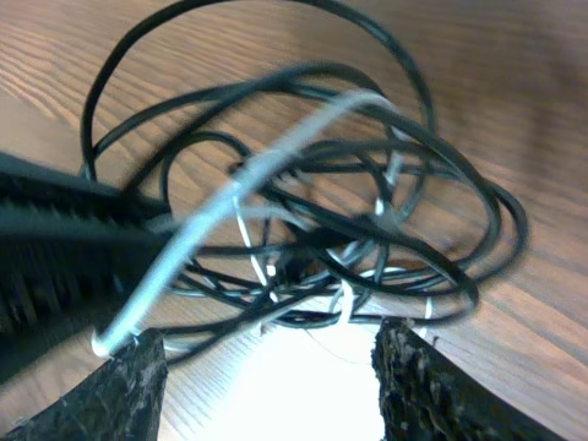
[request] the spot at pixel <211, 163> further from lens than the spot at pixel <105, 156>
Write 1 for yes and 0 for no.
[reply] 0
[request] Give me the range from the camera to the spot at pixel <196, 162>. Use a full sentence.
[reply] The z-distance from the camera to the spot at pixel <196, 162> is 31.3 centimeters.
[request] Would the spot at pixel <123, 174> be farther from the viewpoint than the spot at pixel <447, 305>? Write 1 for yes and 0 for no.
[reply] 1
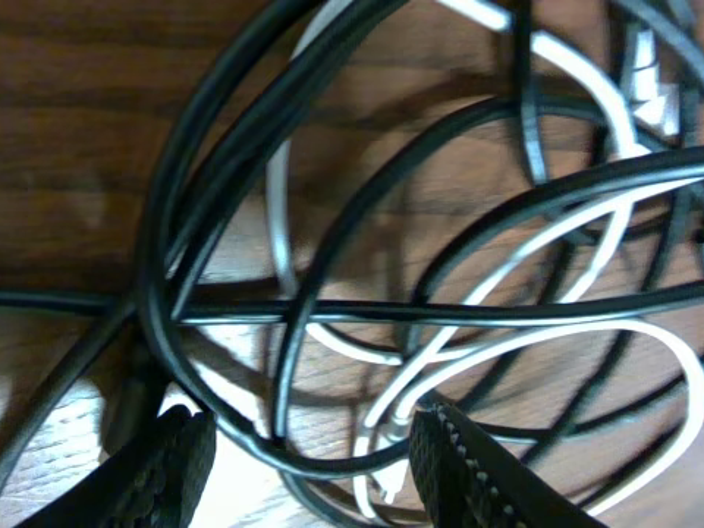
[request] the spot at pixel <57, 204> further from lens than the spot at pixel <468, 254>
Write 1 for yes and 0 for no.
[reply] 0
[request] Give me the range from the camera to the spot at pixel <599, 226>. Use a full sentence.
[reply] The z-distance from the camera to the spot at pixel <599, 226> is 12.8 centimeters.
[request] Would the spot at pixel <431, 313> be farther from the viewpoint than the spot at pixel <637, 225>? Write 1 for yes and 0 for no.
[reply] 0
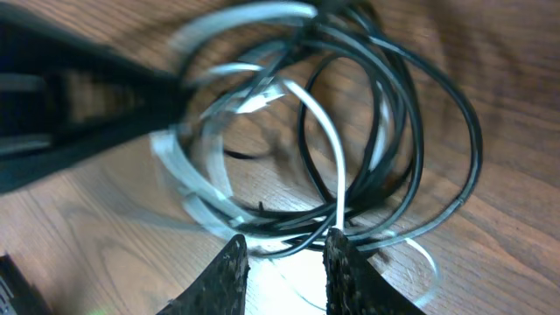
[request] the spot at pixel <479, 80> further from lens than the spot at pixel <137, 300>
Write 1 for yes and 0 for no.
[reply] 0
[request] Give me the range from the camera to the spot at pixel <478, 150>. Use a full sentence.
[reply] The z-distance from the camera to the spot at pixel <478, 150> is 17.1 centimeters.
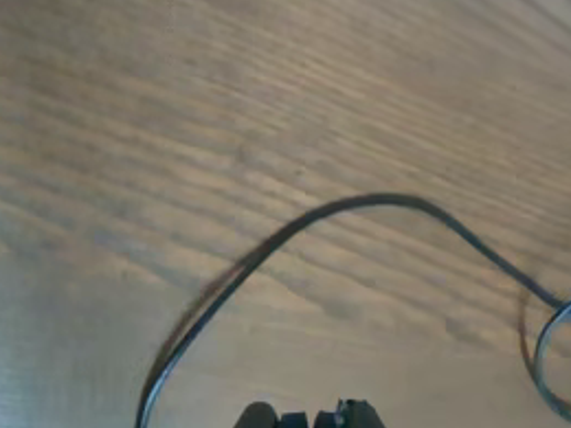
[request] the spot at pixel <16, 224> further from lens than the spot at pixel <422, 378>
Write 1 for yes and 0 for no.
[reply] 0
[request] Give me the range from the camera to the spot at pixel <354, 363>. Use a full sentence.
[reply] The z-distance from the camera to the spot at pixel <354, 363> is 39.4 centimeters.
